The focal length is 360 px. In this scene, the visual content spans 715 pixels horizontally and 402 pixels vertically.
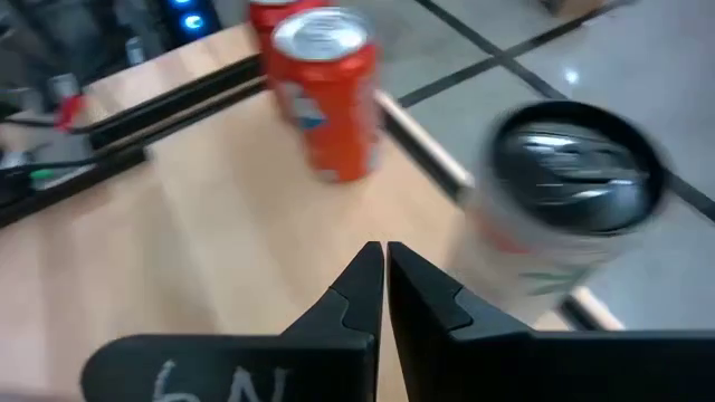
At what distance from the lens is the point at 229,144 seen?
347 mm

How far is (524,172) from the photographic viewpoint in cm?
11.6

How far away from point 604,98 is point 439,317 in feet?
6.043

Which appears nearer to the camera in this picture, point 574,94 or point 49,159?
point 49,159

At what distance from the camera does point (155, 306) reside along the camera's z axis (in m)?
0.310

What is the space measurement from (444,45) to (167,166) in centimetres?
174.9

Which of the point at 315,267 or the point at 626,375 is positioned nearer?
the point at 626,375

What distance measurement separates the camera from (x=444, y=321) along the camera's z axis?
6.1cm

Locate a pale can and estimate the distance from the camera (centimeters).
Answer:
(570, 201), 10.8 centimeters

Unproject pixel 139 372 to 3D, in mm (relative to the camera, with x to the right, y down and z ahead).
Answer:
(-22, 17, 36)

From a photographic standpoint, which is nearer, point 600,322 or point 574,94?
point 600,322

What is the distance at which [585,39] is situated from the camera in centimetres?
173.1

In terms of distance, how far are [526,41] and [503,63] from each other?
0.685 ft

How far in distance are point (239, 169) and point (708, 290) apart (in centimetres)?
139.7

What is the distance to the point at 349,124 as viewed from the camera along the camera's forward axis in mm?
248

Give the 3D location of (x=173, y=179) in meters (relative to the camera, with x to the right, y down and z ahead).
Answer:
(-0.166, -0.017, 0.331)

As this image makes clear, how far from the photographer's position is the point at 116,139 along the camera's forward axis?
16.10 inches

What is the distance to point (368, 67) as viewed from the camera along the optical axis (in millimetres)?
225

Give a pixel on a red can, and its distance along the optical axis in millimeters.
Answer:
(324, 91), 223 millimeters
